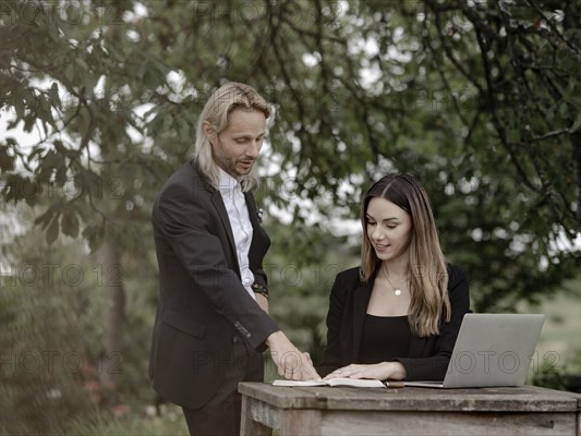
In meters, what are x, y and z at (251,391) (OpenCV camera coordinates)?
(-0.12, 0.52, 2.97)

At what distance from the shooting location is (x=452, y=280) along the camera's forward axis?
143 inches

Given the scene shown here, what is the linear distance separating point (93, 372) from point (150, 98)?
187 inches

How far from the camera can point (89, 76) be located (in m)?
5.34

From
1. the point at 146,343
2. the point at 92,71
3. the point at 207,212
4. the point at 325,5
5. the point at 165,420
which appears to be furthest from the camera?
the point at 146,343

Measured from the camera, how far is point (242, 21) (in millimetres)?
9106

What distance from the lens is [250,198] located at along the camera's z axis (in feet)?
12.6

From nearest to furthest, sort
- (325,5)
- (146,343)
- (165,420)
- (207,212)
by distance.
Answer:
(207,212)
(165,420)
(325,5)
(146,343)

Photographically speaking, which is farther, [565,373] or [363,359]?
[565,373]

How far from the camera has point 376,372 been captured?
10.6ft

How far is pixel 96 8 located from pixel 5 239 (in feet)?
7.40

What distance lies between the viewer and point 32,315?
26.6ft

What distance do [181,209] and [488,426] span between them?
1.33 metres

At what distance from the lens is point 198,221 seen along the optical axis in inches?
137

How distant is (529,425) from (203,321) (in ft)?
4.13

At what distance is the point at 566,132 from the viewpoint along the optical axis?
5.33 metres

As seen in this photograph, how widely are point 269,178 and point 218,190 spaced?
3.50m

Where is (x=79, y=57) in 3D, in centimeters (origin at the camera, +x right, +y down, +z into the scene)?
(-116, -88, 541)

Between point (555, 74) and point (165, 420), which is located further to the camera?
point (165, 420)

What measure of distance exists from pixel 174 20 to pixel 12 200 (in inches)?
171

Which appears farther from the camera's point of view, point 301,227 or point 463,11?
point 301,227

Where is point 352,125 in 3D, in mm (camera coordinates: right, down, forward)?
(615, -911, 9745)

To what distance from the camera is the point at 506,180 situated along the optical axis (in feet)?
25.2
